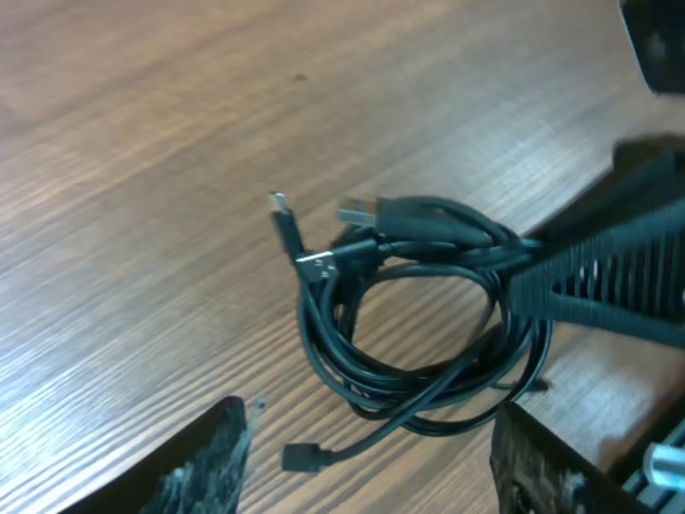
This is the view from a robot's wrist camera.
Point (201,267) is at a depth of 0.293 m.
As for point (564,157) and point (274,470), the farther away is point (564,157).
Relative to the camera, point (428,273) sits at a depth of 0.161 m.
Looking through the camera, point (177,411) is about 0.278 m away.
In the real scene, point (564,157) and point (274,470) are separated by 0.308 m, point to point.
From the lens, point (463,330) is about 0.317 m away.
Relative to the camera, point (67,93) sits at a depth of 0.294 m.
